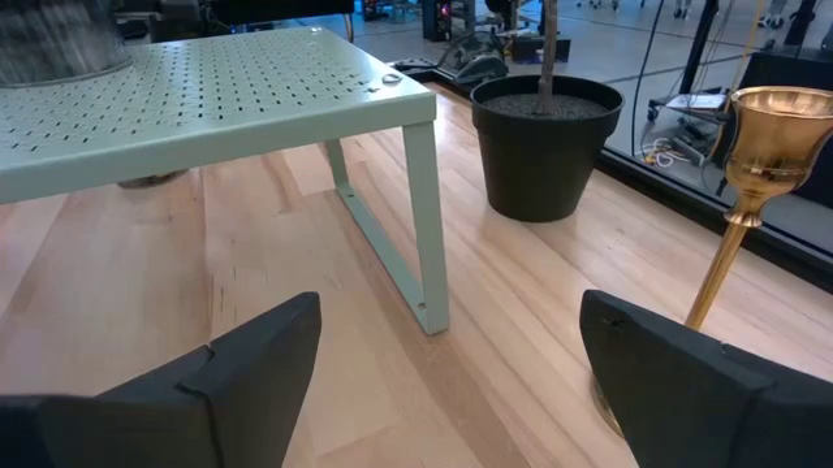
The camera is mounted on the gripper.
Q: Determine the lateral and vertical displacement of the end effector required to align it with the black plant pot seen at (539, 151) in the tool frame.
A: Right: 8.3 cm and up: 0.6 cm
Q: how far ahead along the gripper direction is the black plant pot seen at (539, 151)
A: 21.9 cm
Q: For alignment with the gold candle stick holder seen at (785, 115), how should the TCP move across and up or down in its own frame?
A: Right: 10.1 cm and up: 4.6 cm
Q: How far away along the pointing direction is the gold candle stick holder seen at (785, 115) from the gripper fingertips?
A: 3.4 cm
